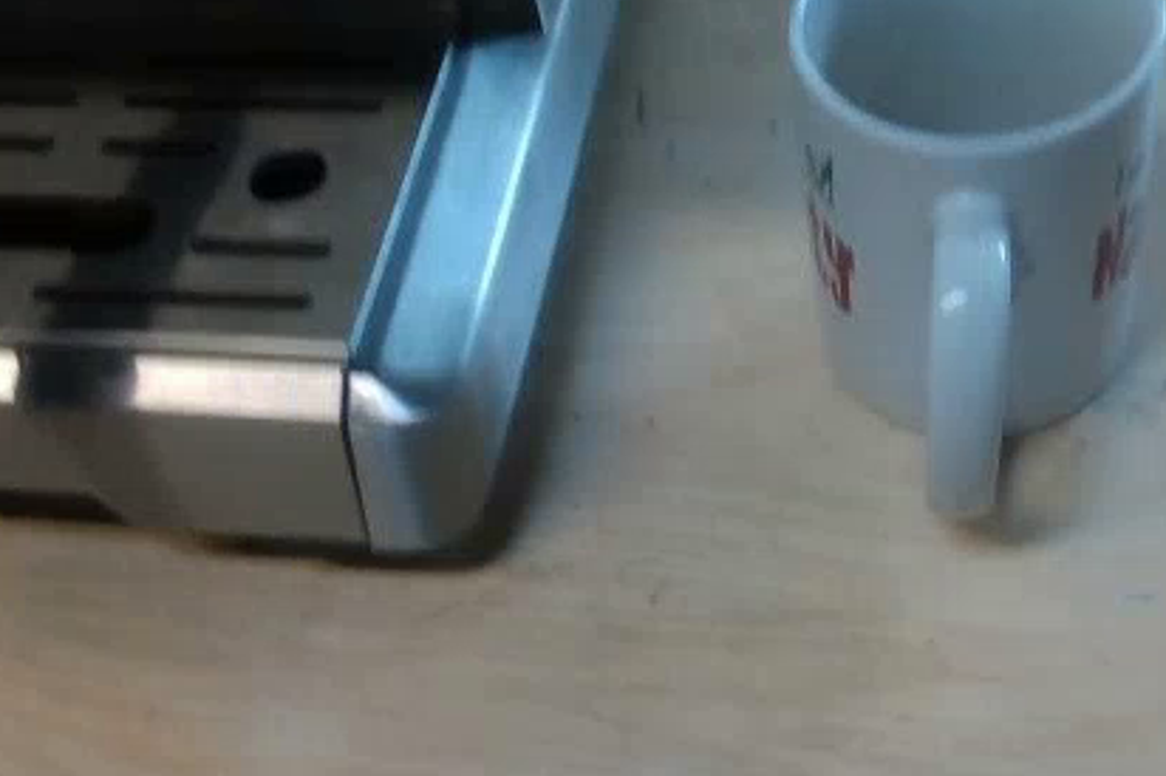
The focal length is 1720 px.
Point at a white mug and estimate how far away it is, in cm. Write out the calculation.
Location: (980, 174)
Edge pixels: (803, 192), (1144, 225)
Size in the image = √((1144 - 803)² + (225 - 192)²) = 343 px
Real size ≈ 7.8 cm
Distance = focal length · real size / size in the image = 1720 · 7.8 / 343 = 39.1 cm
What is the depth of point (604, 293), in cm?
46.8
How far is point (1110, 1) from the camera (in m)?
0.392
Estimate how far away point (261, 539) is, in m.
0.429
